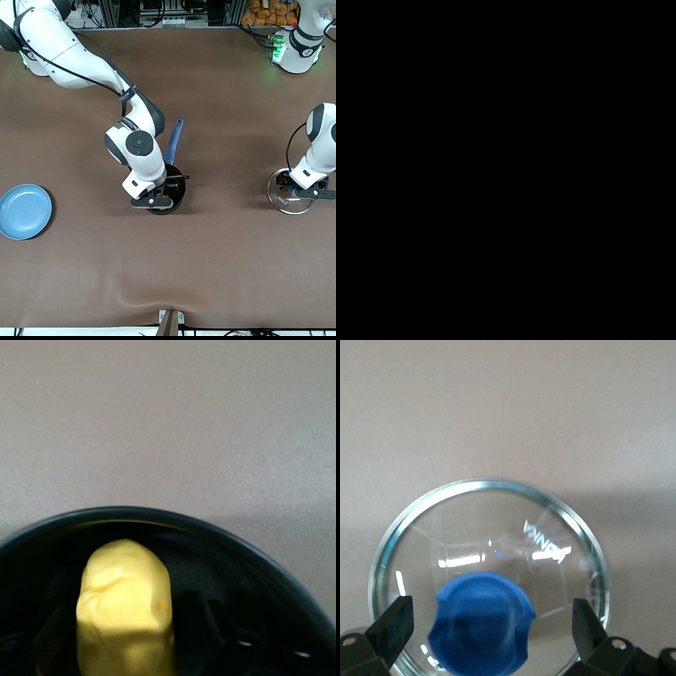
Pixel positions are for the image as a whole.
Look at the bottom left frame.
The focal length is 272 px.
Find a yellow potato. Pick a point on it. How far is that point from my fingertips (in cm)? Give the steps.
Where the fingertips would meet: pixel (135, 607), depth ≈ 16.4 cm
Yellow potato: pixel (124, 602), depth ≈ 11.7 cm
Ahead = object depth − fingertip depth = 11.7 − 16.4 = -4.7 cm
Right of the fingertips ≈ -0.2 cm
Down from the fingertips ≈ -1.9 cm
Total distance = √(ahead² + right² + down²) = √((-4.7)² + (-0.2)² + (-1.9)²) = 5.1 cm
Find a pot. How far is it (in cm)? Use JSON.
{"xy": [4, 578], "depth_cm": 12.4}
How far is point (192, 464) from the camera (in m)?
0.176
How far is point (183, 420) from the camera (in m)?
0.177
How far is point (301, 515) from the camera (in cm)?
17.0
